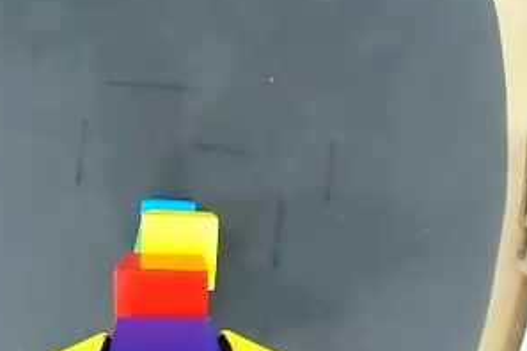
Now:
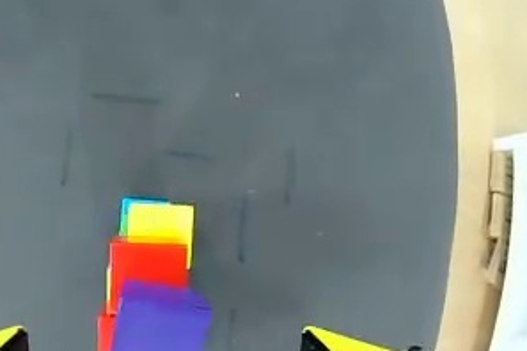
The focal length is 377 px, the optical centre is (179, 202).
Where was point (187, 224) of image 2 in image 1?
[210, 233]
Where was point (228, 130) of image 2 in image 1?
[259, 120]
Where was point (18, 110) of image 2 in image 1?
[31, 103]
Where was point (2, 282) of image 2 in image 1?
[19, 285]
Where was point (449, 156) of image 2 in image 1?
[496, 149]
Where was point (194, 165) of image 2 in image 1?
[222, 159]
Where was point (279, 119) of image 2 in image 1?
[315, 108]
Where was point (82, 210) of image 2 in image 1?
[101, 209]
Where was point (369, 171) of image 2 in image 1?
[413, 165]
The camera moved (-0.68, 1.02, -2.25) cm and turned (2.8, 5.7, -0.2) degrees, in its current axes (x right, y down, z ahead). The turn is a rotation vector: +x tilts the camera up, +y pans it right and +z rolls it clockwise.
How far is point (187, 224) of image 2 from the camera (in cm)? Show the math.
Same point in image 1: (210, 233)
Lens distortion: small
With the camera's turn undone = (210, 233) rotated by (-2.8, -5.7, 0.2) degrees = (172, 252)
Parallax in y = 252 - 224 = 28 px
Pixels from centre = 252 - 202 = 50 px
Depth = (focal length * move down - pixels from centre * move ahead) / parallax = (377 * 1.02 - 50 * (-2.25)) / 28 = (384.54 - (-112.5)) / 28 = 497.04 / 28 = 17.8 cm
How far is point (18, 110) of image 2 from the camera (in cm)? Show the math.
Same point in image 1: (31, 103)
Lens distortion: too large to triangulate
Depth: about 25.4 cm
